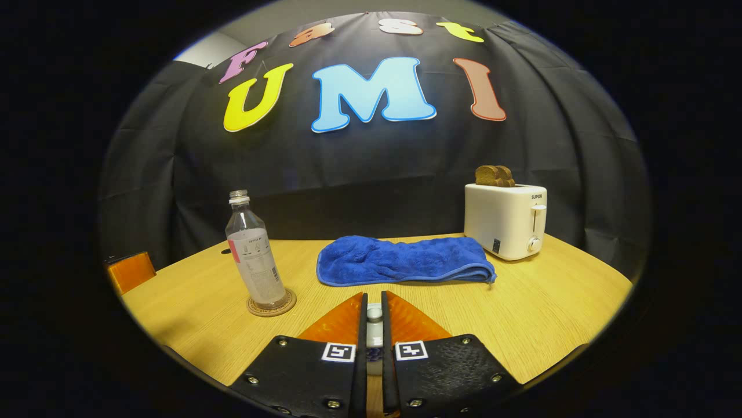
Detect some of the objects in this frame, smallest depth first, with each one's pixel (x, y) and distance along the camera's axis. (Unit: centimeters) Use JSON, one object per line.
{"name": "clear plastic bottle", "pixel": [247, 239], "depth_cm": 17.9}
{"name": "white toaster", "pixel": [509, 223], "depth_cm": 26.1}
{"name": "bread slice", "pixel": [498, 176], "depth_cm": 32.0}
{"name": "blue towel", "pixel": [353, 260], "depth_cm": 32.6}
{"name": "colorful letter cutout", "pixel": [396, 76], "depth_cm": 42.4}

